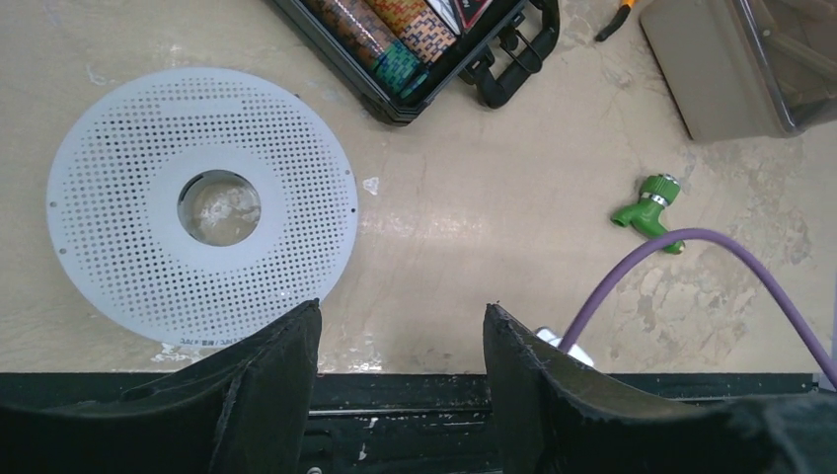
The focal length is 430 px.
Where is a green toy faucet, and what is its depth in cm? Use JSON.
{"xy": [638, 214], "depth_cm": 49.8}
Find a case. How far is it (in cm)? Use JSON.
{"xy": [466, 61], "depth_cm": 38.1}
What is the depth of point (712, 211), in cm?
57.3
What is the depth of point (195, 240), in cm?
29.4
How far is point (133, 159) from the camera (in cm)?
28.0
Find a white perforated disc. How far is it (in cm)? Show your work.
Pixel: (192, 120)
Endpoints: (65, 270), (333, 136)
Span in pixels = √((333 - 65)² + (270 - 136)²) = 300 px
Actual span ≈ 19.6 cm
Depth = focal length · actual span / span in pixels = 430 · 19.6 / 300 = 28.1 cm
